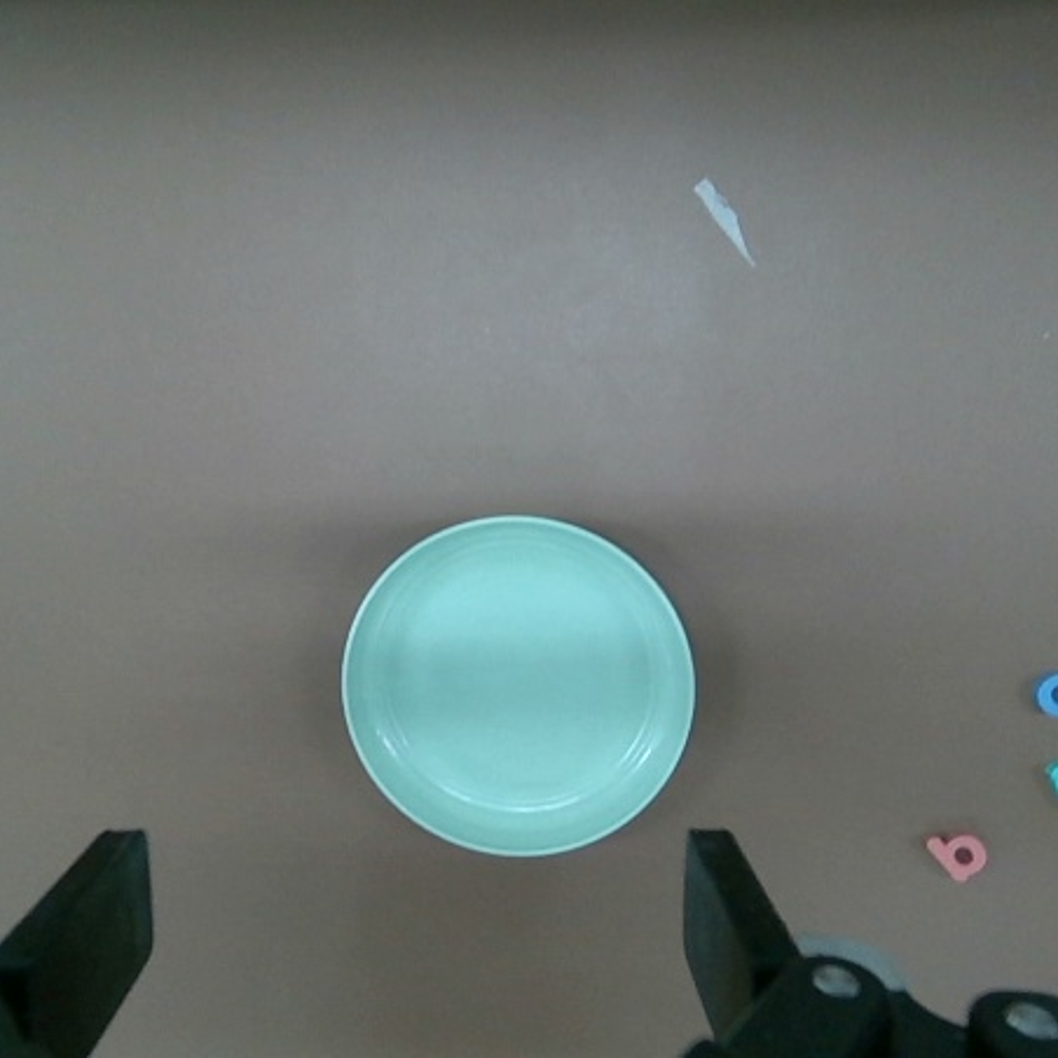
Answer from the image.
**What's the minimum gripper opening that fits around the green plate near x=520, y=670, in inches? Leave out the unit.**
7.8

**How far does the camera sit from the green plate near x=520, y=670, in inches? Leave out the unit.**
21.0

